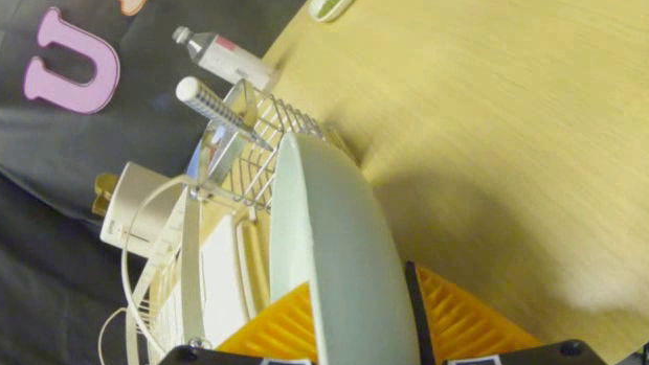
What's the range from the camera to pixel x=613, y=172?
4.7 inches

What's the range from the camera to pixel x=450, y=161?
8.0 inches

What's the range from the camera to pixel x=453, y=253?
7.0 inches

What's the range from the camera to pixel x=469, y=265?
6.6 inches

What's the range from the camera to pixel x=619, y=80?
4.9 inches

What's the range from the camera to pixel x=108, y=211?
20.9 inches

How far are pixel x=108, y=211 and pixel x=619, y=80 from each other?
27.4 inches

Find the distance between pixel x=477, y=98 and the camera.
7.9 inches

